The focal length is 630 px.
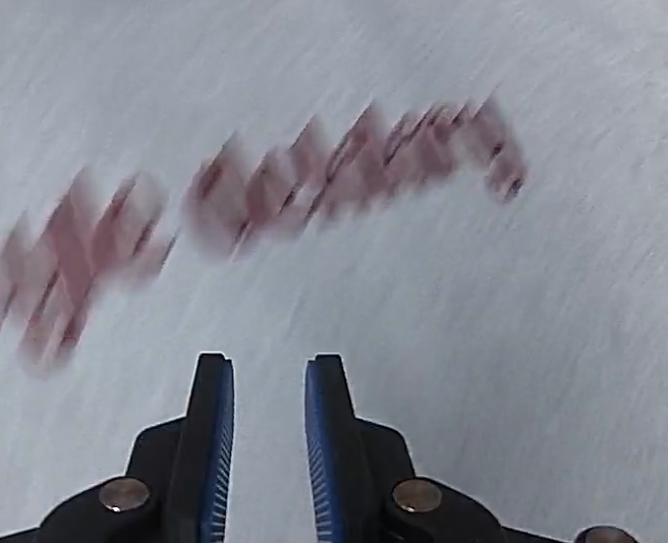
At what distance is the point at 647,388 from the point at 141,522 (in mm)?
309

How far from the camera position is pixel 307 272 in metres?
0.260

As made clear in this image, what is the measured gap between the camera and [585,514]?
27.7 centimetres

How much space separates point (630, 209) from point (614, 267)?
4.2 centimetres

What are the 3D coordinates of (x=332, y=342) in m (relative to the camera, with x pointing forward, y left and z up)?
(0.255, 0.000, -0.029)

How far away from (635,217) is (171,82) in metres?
0.267

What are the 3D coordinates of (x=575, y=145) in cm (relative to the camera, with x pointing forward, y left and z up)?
(33.8, -14.0, 7.0)

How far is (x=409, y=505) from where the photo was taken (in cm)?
8.1

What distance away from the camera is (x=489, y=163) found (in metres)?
0.310

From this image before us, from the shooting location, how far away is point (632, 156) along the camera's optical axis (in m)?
0.353

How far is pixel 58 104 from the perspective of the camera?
0.785ft

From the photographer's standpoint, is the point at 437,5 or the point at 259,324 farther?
the point at 437,5

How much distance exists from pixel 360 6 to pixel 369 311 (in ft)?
0.530

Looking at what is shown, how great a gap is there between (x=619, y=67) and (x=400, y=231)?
0.214 meters

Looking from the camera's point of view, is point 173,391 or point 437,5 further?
point 437,5

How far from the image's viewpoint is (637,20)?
14.52 inches

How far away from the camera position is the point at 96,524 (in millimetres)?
73

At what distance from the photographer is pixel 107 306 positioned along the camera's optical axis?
226mm

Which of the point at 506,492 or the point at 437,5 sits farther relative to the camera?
the point at 437,5

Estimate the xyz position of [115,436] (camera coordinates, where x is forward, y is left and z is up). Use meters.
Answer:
(0.215, 0.078, -0.061)

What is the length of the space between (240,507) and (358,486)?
0.505ft
